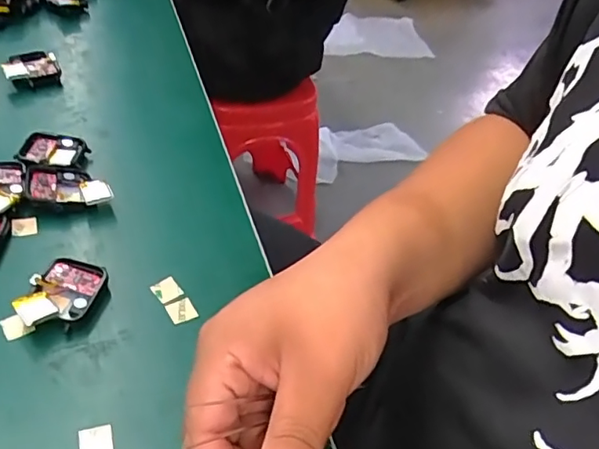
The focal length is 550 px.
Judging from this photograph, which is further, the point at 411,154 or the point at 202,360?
the point at 411,154

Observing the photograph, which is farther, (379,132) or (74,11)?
(379,132)

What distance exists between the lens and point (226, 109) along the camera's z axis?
3.505 ft

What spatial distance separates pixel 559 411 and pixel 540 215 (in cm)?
8.5

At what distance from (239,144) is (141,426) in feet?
2.933

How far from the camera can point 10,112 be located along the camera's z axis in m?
0.449

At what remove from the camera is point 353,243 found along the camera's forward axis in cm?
27.6

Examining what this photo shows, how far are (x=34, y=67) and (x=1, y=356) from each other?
0.956ft

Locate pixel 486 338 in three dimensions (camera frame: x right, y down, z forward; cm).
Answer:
(9.6, 5.9, 29.2)

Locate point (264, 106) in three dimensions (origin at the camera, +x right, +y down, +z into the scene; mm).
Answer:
(-72, -234, 1102)

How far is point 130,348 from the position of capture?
0.300 meters

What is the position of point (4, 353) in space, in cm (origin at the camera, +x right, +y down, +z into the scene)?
(-16.1, 7.0, 28.7)

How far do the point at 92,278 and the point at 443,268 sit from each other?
20.6cm

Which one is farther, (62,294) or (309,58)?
(309,58)

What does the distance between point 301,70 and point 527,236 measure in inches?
34.50

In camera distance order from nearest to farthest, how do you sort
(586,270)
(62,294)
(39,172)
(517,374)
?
(586,270), (517,374), (62,294), (39,172)

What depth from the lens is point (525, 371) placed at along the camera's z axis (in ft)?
0.851

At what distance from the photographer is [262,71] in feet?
3.416

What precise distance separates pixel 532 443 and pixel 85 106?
1.350ft

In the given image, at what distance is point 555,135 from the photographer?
26.8 cm

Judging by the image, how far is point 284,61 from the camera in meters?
1.050

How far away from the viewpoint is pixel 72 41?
0.546m

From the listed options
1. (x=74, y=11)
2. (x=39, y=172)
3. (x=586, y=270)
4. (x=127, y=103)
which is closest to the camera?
(x=586, y=270)
